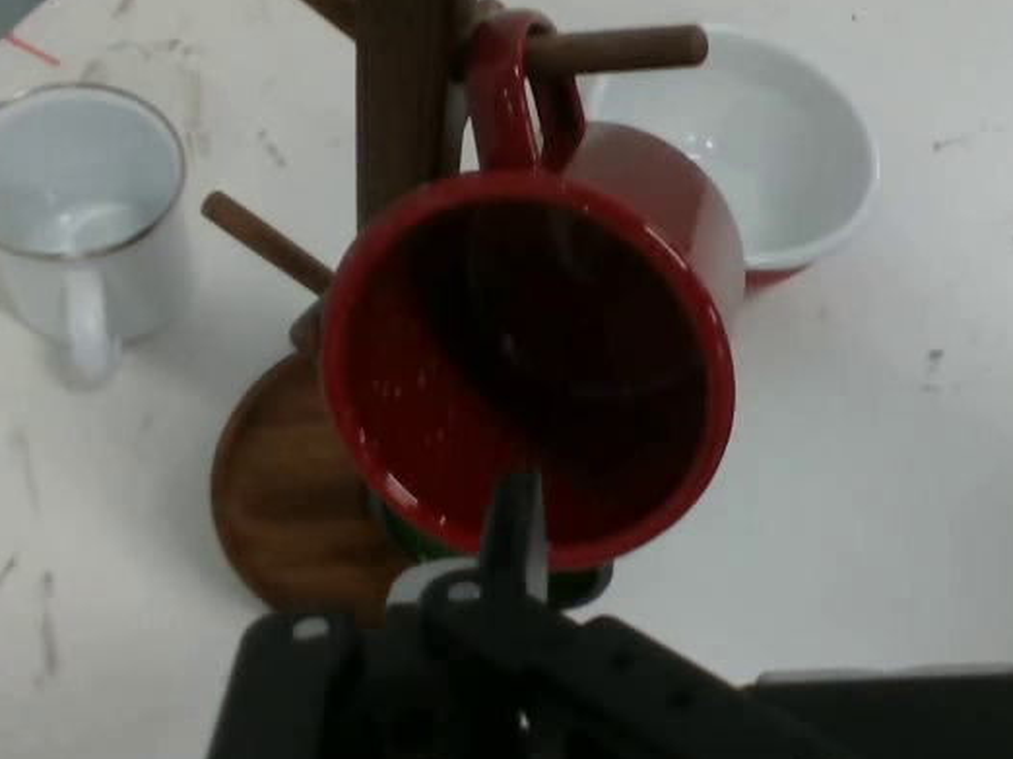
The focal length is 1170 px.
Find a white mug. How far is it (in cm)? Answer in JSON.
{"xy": [82, 206], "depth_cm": 53.3}
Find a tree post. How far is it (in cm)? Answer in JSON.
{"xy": [410, 61], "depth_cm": 26.9}
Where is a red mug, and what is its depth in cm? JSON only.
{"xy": [534, 381], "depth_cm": 36.1}
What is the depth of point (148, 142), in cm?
49.1
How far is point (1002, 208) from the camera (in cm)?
66.3
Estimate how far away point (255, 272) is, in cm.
54.4
